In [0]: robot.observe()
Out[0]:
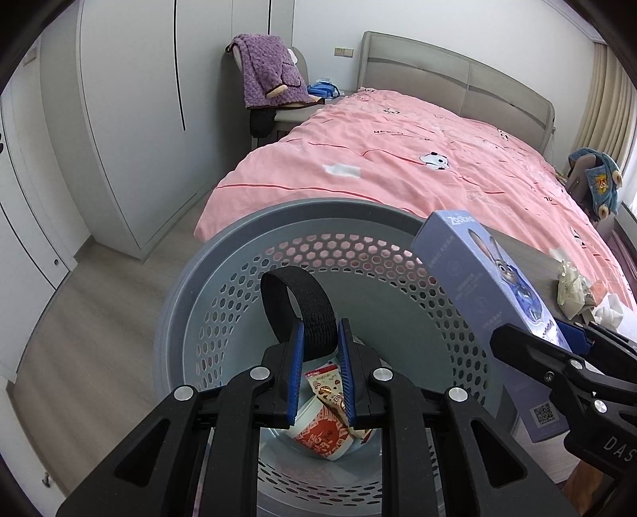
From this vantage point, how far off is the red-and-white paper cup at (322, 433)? ~0.253 meters
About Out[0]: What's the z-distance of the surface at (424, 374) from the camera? ~0.252 meters
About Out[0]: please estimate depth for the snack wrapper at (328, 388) ~0.300 meters
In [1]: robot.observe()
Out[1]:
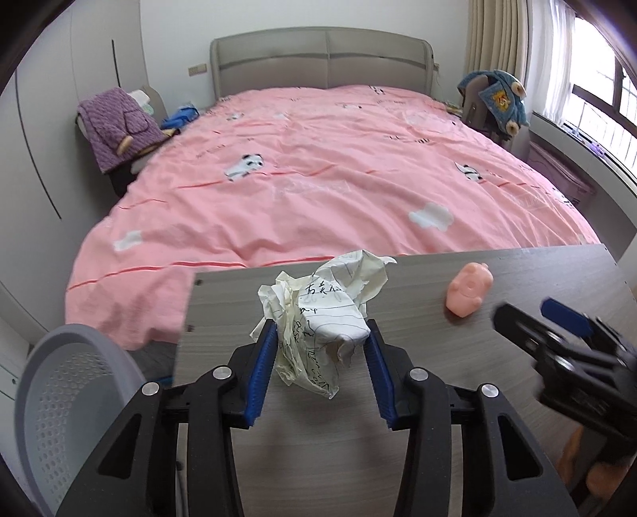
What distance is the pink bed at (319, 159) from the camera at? ~0.503 meters
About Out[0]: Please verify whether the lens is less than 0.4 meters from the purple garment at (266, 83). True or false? false
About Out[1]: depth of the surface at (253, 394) ~0.069 meters
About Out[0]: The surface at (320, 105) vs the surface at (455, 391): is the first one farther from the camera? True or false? true
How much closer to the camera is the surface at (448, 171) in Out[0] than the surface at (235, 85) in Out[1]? 0.930 meters
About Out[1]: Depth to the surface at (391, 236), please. ~0.361 meters
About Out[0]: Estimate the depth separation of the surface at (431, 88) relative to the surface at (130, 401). ~0.854 meters
